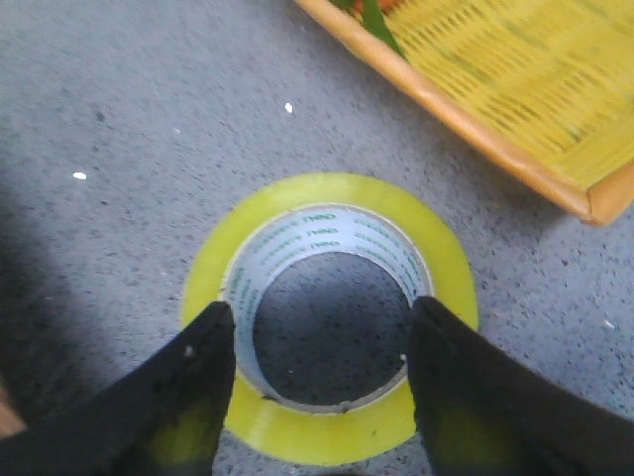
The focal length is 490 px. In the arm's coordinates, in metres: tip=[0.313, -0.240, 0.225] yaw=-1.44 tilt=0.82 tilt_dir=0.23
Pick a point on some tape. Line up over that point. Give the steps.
Tape: pixel (302, 217)
Where the gripper would land: (333, 403)
Gap right in the image ~ -0.011 m
Gap up in the image ~ 0.070 m
Image right, in the arm's axes = (cos(yaw), sin(yaw)) = (cos(-1.44), sin(-1.44)) = (0.130, -0.991)
Image up, in the arm's axes = (-sin(yaw), cos(yaw)) = (0.991, 0.130)
Move = gap right * image right + gap up * image up = -0.011 * (0.130, -0.991) + 0.070 * (0.991, 0.130) = (0.068, 0.020) m
Goal = tip + move = (0.313, -0.240) + (0.068, 0.020) = (0.381, -0.220) m
Length of the move = sqrt(0.068**2 + 0.020**2) = 0.071 m
Lined up already (within 0.02 m)? 0.071 >= 0.02, so no
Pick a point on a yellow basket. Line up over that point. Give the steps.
Yellow basket: pixel (529, 78)
Where the gripper would land: (333, 403)
Gap right in the image ~ 0.105 m
Gap up in the image ~ 0.163 m
Image right, in the arm's axes = (cos(yaw), sin(yaw)) = (cos(-1.44), sin(-1.44)) = (0.130, -0.991)
Image up, in the arm's axes = (-sin(yaw), cos(yaw)) = (0.991, 0.130)
Move = gap right * image right + gap up * image up = 0.105 * (0.130, -0.991) + 0.163 * (0.991, 0.130) = (0.175, -0.083) m
Goal = tip + move = (0.313, -0.240) + (0.175, -0.083) = (0.488, -0.323) m
Length of the move = sqrt(0.175**2 + (-0.083)**2) = 0.194 m
Lined up already (within 0.02 m)? 0.194 >= 0.02, so no
